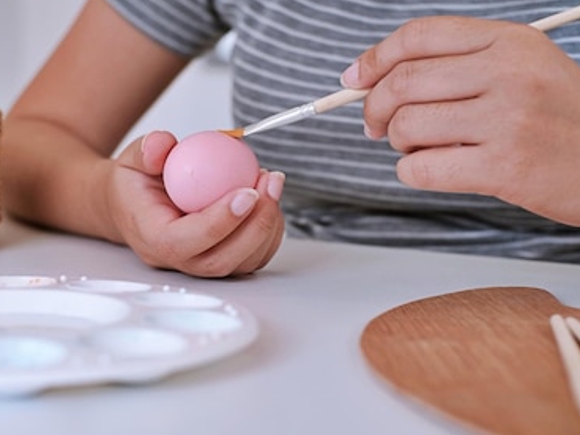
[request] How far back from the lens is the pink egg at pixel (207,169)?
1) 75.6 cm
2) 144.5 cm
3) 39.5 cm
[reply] 1
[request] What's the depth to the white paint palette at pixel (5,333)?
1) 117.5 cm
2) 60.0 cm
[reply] 2
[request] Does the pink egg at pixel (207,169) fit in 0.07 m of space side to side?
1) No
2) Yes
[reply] 2
